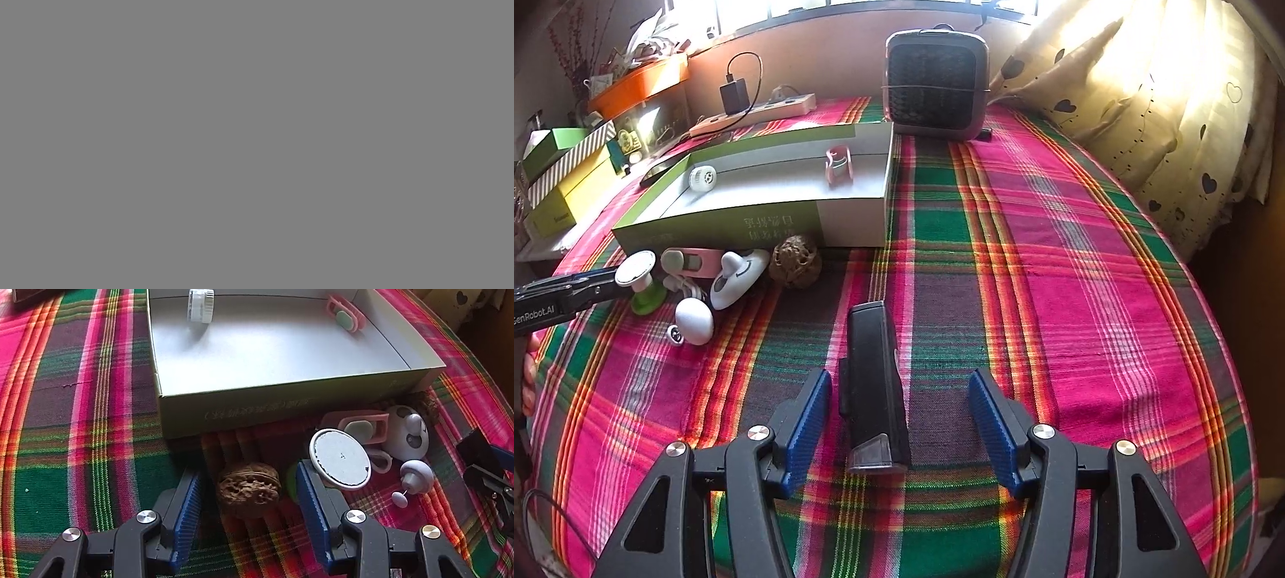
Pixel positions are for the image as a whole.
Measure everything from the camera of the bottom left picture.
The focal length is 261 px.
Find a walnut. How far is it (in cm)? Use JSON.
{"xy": [247, 488], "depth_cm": 10.5}
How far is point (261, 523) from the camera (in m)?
0.118
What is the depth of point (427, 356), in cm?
20.5
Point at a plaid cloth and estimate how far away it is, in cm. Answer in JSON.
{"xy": [51, 435], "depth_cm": 11.8}
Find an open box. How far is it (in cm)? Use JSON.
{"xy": [292, 384], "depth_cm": 12.8}
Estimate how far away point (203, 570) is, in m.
0.098
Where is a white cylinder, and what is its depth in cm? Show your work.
Position in the image: (201, 306)
Edges: (187, 304), (213, 307)
Span in pixels = √((213 − 187)² + (307 − 304)²) = 26 px
Physical span ≈ 1.9 cm
Distance from the camera = focal length × physical span ÷ span in pixels = 261 × 1.9 ÷ 26 = 19.1 cm
